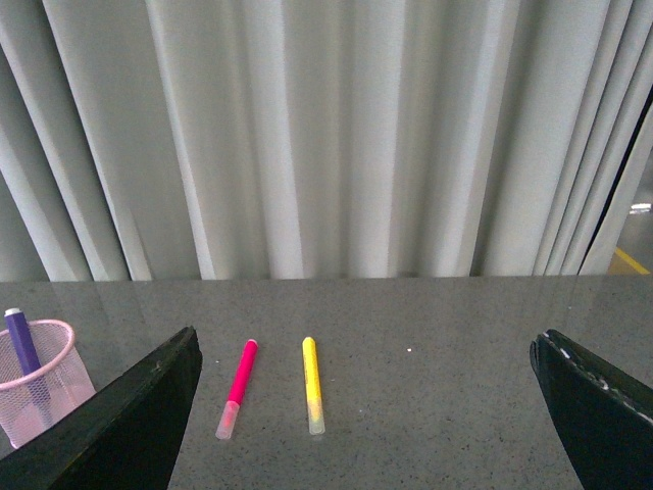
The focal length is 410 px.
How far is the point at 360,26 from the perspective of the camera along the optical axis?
513mm

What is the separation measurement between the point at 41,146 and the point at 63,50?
0.157 meters

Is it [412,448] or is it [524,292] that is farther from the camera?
[524,292]

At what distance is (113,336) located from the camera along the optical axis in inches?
21.68

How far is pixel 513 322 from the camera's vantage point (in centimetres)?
56.0

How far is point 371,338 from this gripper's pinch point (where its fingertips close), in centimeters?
44.8

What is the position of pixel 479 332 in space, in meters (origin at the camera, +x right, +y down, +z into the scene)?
(0.203, 0.110, 0.542)

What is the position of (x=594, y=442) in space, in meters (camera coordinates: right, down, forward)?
(0.053, 0.038, 0.079)

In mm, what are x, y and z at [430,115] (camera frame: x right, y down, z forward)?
(152, -198, 599)

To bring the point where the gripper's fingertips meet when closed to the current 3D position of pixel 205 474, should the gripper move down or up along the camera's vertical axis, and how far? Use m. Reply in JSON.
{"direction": "down", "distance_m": 0.185}

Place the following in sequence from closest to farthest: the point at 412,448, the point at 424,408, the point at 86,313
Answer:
the point at 412,448
the point at 424,408
the point at 86,313

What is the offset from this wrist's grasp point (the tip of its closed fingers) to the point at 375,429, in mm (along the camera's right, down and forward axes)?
(42, 160, 312)

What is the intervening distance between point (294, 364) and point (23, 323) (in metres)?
0.279

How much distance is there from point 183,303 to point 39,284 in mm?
264

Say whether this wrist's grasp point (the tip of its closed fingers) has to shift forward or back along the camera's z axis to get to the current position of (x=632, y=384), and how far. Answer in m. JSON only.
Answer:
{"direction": "back", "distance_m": 0.025}

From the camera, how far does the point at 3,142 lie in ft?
1.736

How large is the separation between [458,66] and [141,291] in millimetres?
570

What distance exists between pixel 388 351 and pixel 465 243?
0.782ft

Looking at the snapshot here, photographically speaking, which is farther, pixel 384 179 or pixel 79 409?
pixel 384 179

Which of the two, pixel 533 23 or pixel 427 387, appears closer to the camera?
pixel 427 387

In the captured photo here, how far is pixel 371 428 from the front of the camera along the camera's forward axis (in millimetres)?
414

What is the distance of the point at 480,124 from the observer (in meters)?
0.528

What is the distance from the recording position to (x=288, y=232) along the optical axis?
632mm

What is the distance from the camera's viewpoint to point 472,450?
0.389 meters

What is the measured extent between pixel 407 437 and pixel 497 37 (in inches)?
18.00

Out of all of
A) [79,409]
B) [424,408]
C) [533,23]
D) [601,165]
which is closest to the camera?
[79,409]

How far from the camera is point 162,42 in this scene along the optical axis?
0.471 m
